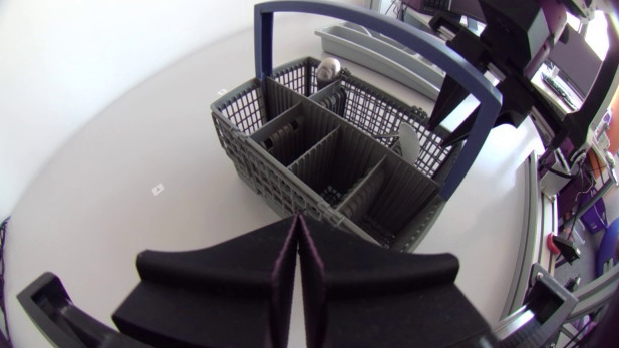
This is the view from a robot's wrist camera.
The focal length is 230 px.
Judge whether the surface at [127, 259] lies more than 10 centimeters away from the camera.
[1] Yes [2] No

1

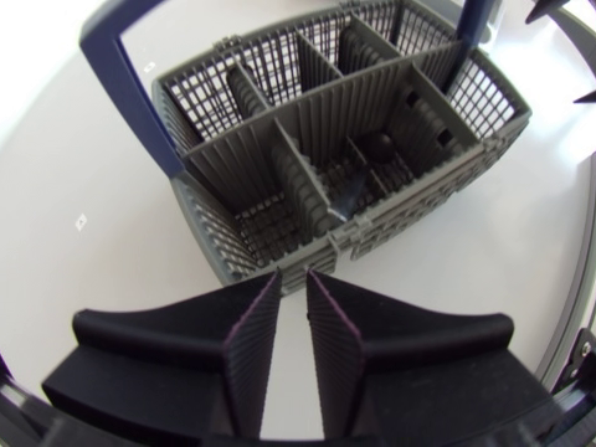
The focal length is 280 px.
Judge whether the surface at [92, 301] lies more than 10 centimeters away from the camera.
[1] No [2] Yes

2

